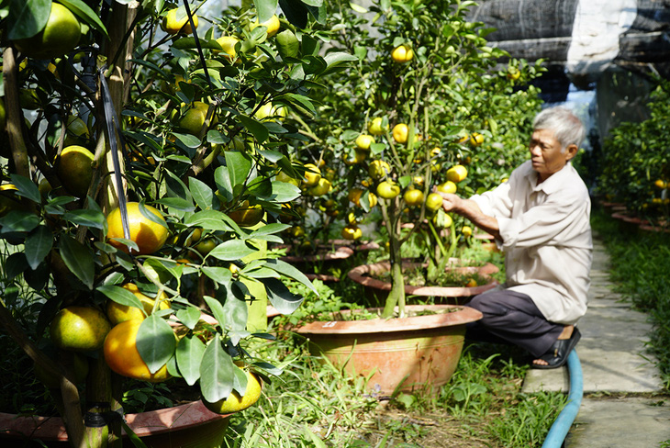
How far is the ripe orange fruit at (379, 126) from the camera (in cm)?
207.6
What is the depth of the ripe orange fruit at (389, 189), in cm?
219.1
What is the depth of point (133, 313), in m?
0.87
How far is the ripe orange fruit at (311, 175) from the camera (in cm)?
202.7
